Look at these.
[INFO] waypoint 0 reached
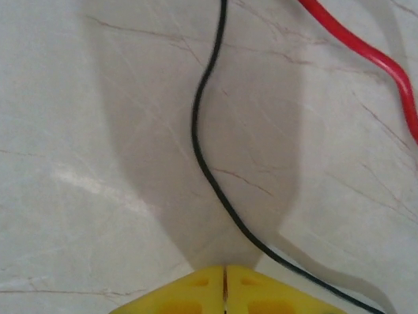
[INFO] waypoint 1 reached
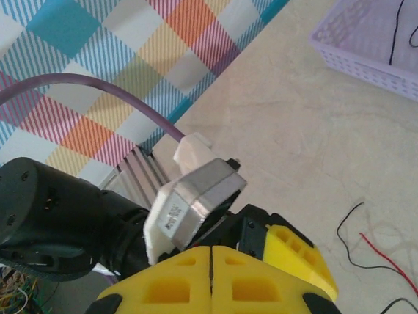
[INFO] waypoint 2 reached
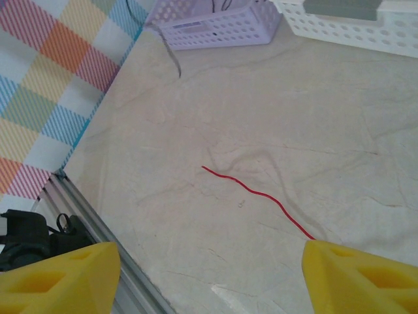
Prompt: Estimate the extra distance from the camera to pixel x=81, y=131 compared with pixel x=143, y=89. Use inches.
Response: That's about 5.6in.

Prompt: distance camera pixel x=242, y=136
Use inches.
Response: About 14.4in from the camera.

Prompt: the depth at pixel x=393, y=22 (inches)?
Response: Depth: 9.5in.

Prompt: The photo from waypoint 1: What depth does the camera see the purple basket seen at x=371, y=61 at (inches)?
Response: Around 15.4in.

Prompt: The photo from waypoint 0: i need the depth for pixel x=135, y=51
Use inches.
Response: 3.3in or so.

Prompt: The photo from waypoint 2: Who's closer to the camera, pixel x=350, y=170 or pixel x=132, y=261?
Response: Should be pixel x=350, y=170.

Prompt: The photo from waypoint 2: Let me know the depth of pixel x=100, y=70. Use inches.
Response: Looks like 27.4in.

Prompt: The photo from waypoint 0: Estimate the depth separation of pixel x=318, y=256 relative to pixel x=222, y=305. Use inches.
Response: Something like 0.8in.

